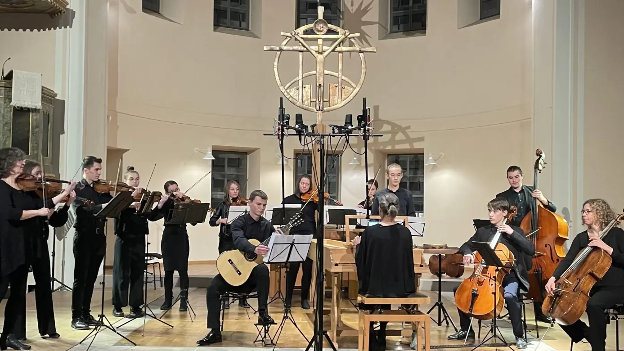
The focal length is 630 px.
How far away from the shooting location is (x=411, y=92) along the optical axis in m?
11.5

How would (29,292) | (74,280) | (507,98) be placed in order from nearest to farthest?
(74,280) < (29,292) < (507,98)

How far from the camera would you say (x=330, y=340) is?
170 inches

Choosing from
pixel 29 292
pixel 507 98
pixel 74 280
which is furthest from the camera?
pixel 507 98

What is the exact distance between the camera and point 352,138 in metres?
11.8

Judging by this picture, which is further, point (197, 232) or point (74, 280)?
point (197, 232)

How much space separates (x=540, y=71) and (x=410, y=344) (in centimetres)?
488

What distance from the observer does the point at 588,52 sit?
8295mm

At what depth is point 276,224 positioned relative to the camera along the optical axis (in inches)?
268

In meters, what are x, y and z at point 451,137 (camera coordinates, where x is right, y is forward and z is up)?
(2.45, 11.08, 0.68)

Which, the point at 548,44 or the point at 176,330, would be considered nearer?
the point at 176,330

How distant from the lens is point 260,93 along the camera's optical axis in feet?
38.5

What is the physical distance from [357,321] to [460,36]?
6311mm

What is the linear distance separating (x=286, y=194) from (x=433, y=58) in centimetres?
370

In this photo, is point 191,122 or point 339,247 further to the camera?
point 191,122

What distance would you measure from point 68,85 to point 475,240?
234 inches

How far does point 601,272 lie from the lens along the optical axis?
16.3ft

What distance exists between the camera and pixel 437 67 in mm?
11292

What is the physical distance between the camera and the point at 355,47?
10585 millimetres

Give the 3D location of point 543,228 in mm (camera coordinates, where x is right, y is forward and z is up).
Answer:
(2279, 6211, -524)

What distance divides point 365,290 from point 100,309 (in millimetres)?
3384

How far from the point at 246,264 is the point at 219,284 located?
29 centimetres

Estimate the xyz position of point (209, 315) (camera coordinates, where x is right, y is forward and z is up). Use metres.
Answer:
(-0.89, 5.47, -1.21)
